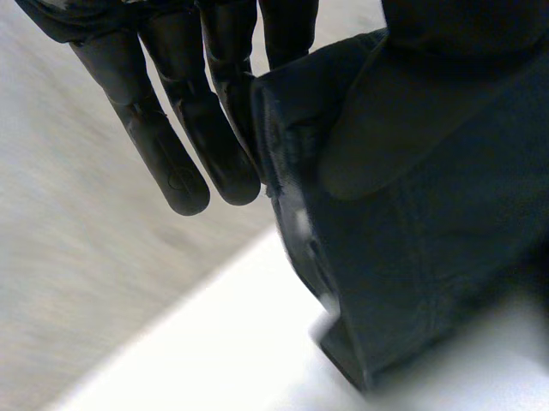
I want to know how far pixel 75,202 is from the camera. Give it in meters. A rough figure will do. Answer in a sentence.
In camera coordinates, pixel 75,202 has a depth of 0.53 m.
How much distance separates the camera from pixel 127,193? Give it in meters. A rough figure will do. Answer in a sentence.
The camera depth at pixel 127,193 is 0.57 m.
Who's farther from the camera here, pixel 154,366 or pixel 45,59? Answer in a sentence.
Looking at pixel 154,366 and pixel 45,59, the one further back is pixel 45,59.
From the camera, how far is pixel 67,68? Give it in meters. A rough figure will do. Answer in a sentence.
Along the camera's viewing axis, pixel 67,68 is 0.53 m out.
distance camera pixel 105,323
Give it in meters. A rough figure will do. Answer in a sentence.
Pixel 105,323 has a depth from the camera of 0.54 m.
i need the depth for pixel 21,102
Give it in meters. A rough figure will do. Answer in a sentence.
Pixel 21,102 sits 0.50 m from the camera.
